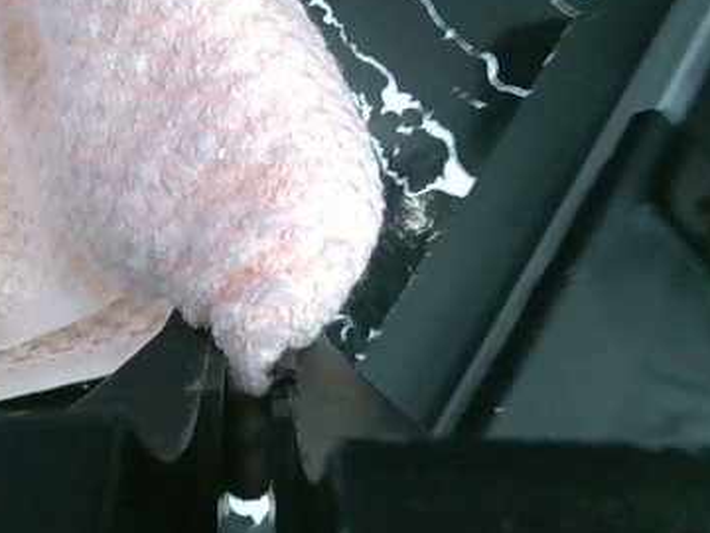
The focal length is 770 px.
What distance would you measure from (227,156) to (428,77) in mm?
128

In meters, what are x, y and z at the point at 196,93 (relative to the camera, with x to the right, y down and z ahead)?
(-0.023, -0.025, 0.107)

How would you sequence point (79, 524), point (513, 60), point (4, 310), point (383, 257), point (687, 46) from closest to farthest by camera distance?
point (79, 524) → point (4, 310) → point (383, 257) → point (513, 60) → point (687, 46)

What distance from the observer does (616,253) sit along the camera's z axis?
252 mm

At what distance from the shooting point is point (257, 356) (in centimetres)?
10.1

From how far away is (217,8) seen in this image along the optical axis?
0.108 metres

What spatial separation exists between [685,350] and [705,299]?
19mm

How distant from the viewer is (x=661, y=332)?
258 mm

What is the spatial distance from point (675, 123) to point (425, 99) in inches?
3.80

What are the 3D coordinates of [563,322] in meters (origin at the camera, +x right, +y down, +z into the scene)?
(0.061, 0.016, 0.240)

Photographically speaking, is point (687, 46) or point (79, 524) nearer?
point (79, 524)

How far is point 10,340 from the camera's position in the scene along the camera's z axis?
0.164 meters

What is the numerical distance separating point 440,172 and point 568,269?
0.175 ft

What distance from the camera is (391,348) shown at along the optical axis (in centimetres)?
21.6

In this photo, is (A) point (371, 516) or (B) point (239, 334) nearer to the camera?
(A) point (371, 516)

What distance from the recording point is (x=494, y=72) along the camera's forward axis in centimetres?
23.5

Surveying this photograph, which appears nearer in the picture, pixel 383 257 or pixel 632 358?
pixel 383 257

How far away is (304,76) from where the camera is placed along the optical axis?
0.114 metres

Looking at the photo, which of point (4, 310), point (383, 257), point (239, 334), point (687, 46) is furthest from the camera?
point (687, 46)

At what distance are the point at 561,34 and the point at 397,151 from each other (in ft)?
0.246

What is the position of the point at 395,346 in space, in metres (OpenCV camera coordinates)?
(0.011, 0.022, 0.217)

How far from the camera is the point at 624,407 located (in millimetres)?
249

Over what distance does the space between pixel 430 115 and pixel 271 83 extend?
4.70 inches
